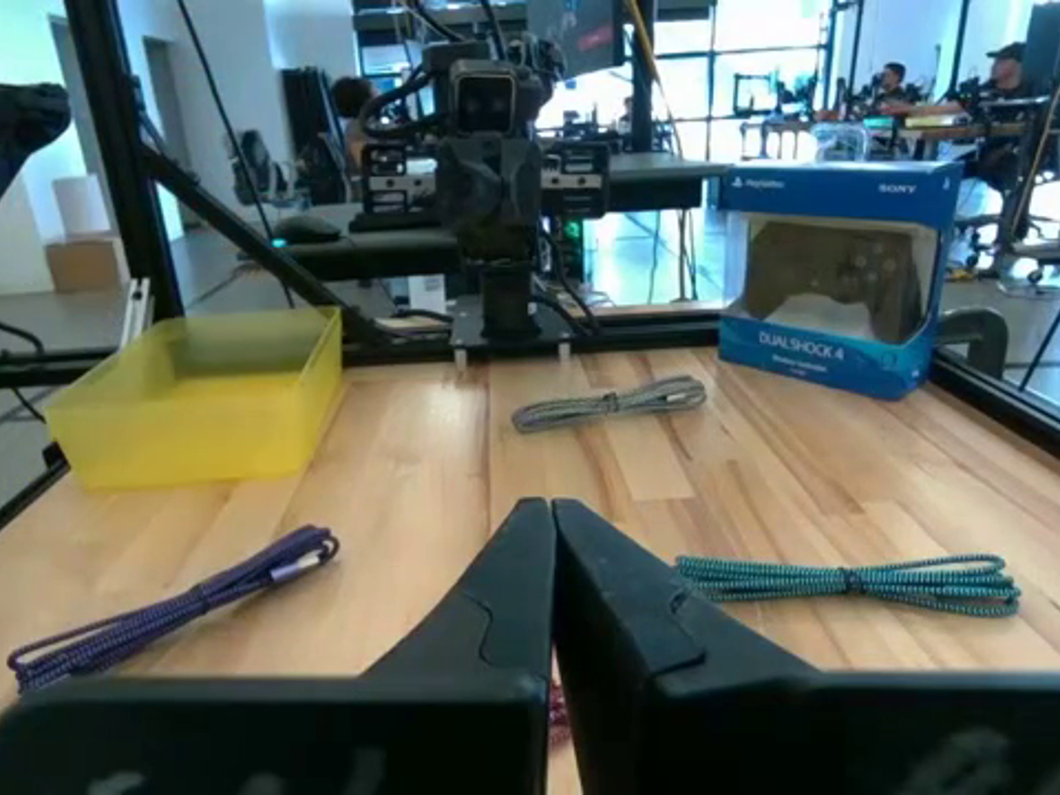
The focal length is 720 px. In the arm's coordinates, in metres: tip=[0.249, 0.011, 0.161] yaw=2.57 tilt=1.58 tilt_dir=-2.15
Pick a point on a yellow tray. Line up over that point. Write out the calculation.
Yellow tray: at (206, 407)
Where the gripper would land: below the image
Offset right in the image ~ -0.215 m
Offset up in the image ~ 0.379 m
Image right, in the arm's axes = (cos(yaw), sin(yaw)) = (cos(2.57), sin(2.57)) = (-0.841, 0.541)
Image up, in the arm's axes = (-sin(yaw), cos(yaw)) = (-0.541, -0.841)
Move = offset right * image right + offset up * image up = -0.215 * (-0.841, 0.541) + 0.379 * (-0.541, -0.841) = (-0.024, -0.435) m
Goal = tip + move = (0.249, 0.011) + (-0.024, -0.435) = (0.225, -0.424) m
Distance to move = sqrt((-0.024)**2 + (-0.435)**2) = 0.436 m
Already lined up (within 0.02 m)? 0.436 >= 0.02, so no
